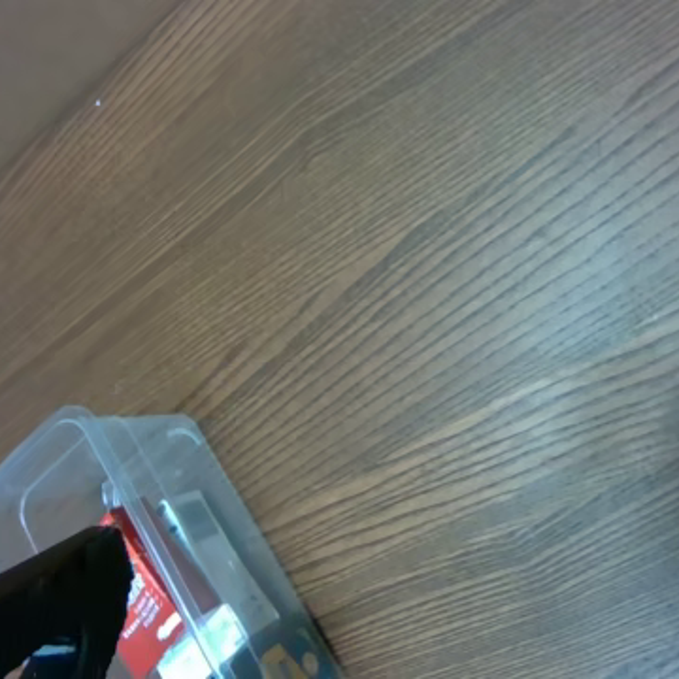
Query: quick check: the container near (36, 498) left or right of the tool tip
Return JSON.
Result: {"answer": "left"}
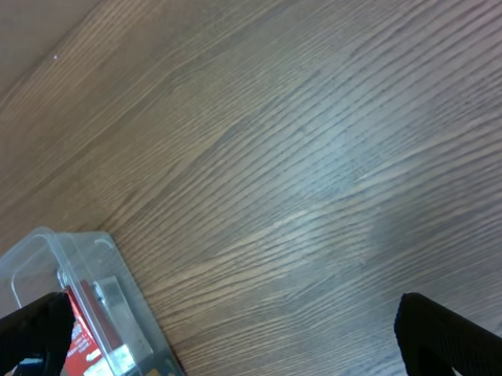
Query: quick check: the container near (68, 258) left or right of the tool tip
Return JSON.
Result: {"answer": "left"}
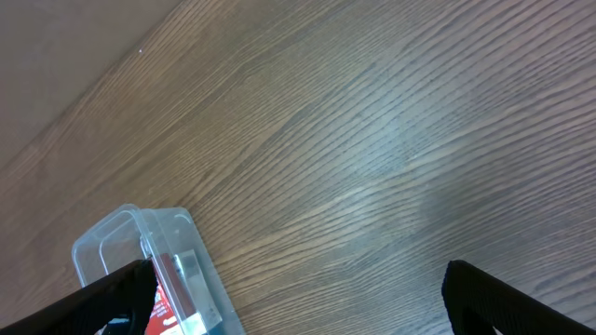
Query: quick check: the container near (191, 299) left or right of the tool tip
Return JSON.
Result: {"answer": "left"}
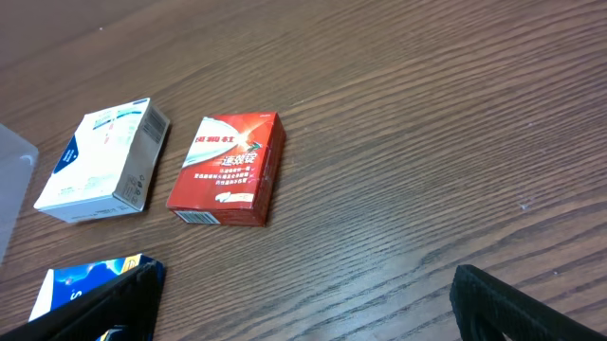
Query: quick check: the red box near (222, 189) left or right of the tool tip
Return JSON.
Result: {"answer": "left"}
